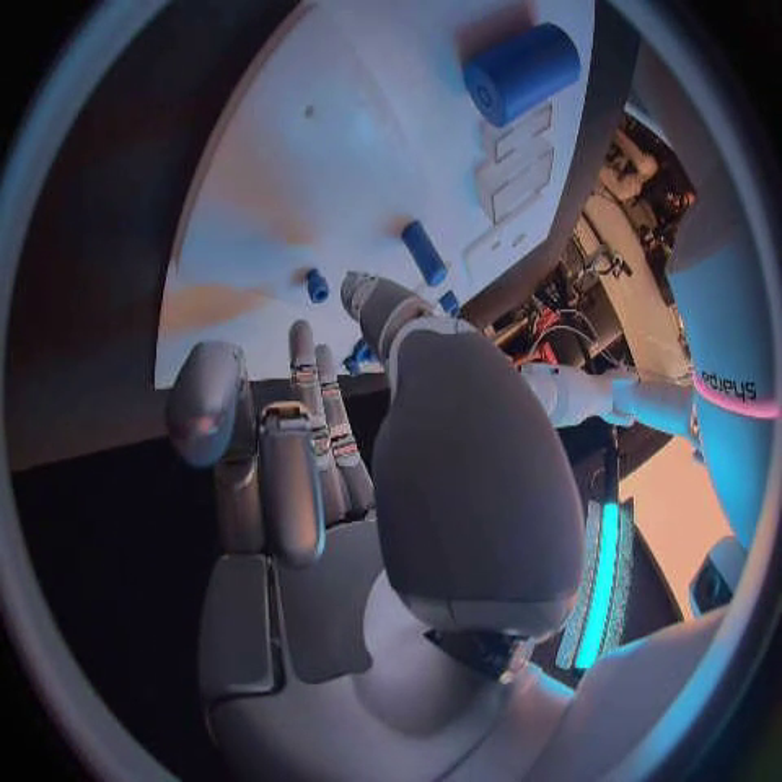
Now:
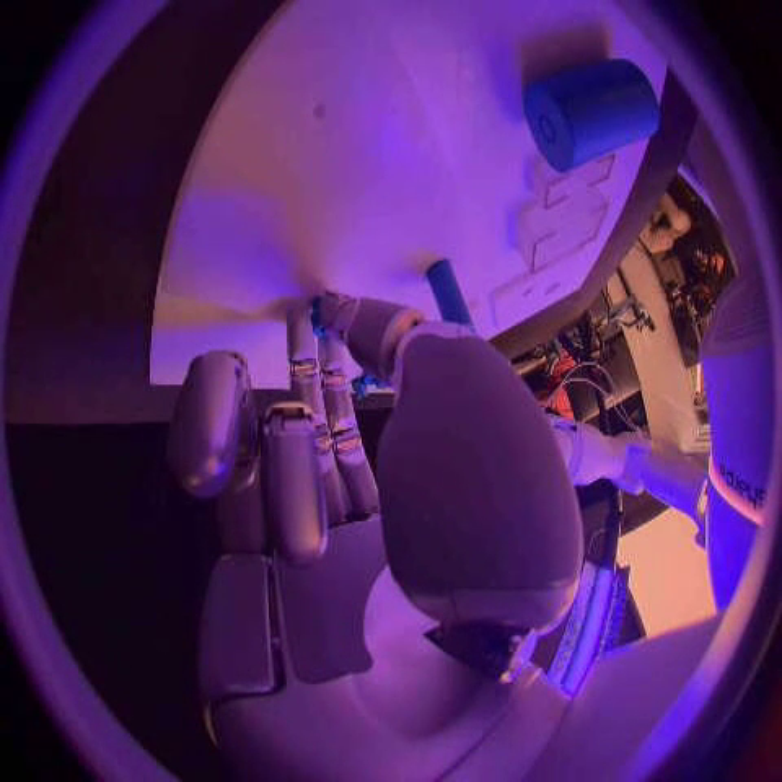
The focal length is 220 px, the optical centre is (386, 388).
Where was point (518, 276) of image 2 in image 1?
[486, 231]
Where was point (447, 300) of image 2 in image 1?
[424, 260]
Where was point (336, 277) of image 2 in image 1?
[325, 253]
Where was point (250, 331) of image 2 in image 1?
[252, 315]
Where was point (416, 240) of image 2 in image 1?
[390, 209]
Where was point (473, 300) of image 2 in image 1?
[448, 259]
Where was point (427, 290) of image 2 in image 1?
[405, 252]
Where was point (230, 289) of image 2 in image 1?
[235, 273]
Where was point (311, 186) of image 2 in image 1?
[303, 173]
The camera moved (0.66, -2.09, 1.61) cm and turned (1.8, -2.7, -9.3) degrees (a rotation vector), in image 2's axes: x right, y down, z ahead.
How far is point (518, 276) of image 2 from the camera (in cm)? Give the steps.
Match in image 1: (486, 231)
Lens distortion: too large to triangulate
Estimated depth ≈ 18.3 cm
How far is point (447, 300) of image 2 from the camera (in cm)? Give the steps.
Match in image 1: (424, 260)
Lens distortion: too large to triangulate
Estimated depth ≈ 11.9 cm
